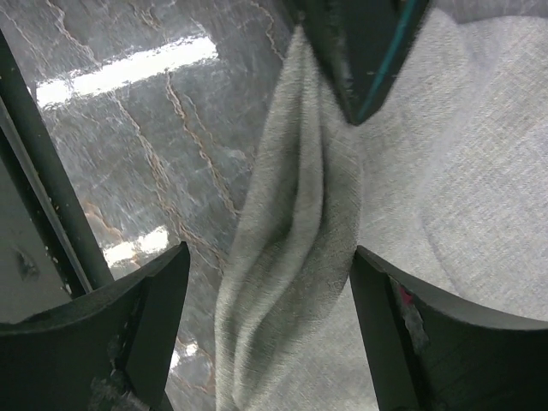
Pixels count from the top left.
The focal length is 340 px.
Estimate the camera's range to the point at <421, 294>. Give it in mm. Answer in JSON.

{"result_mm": 89}

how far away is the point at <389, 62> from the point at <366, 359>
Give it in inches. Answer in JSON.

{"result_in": 7.1}

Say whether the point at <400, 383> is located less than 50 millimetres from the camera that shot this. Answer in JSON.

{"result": false}

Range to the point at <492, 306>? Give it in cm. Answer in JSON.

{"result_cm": 22.3}

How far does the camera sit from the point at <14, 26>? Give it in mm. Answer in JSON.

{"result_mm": 151}

